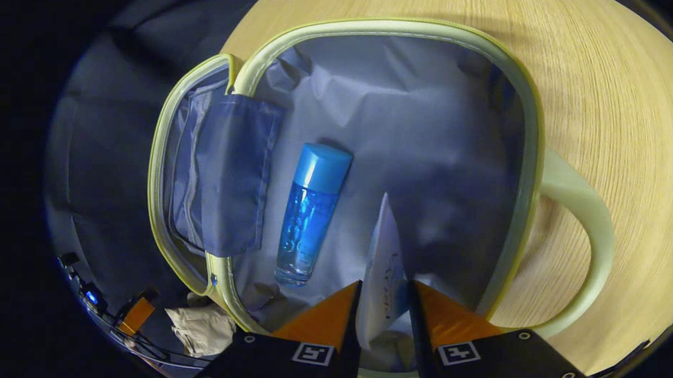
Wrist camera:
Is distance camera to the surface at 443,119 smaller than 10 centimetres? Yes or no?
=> No.
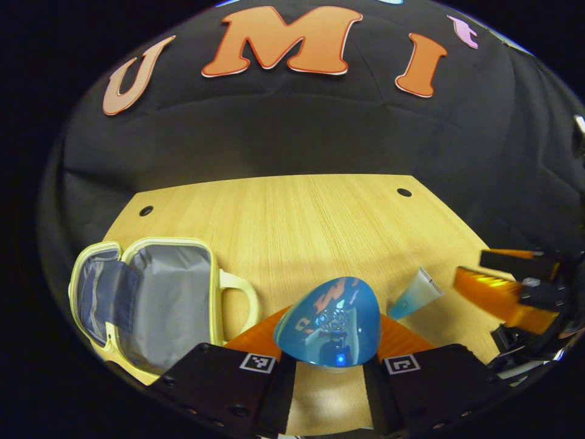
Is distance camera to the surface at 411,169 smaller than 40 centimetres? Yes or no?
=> No.
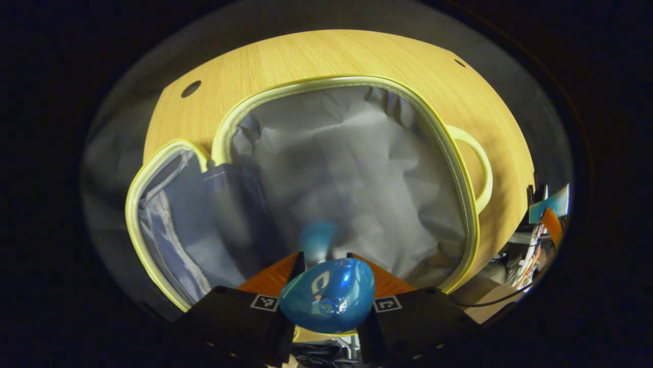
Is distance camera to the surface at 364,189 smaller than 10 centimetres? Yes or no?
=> No.
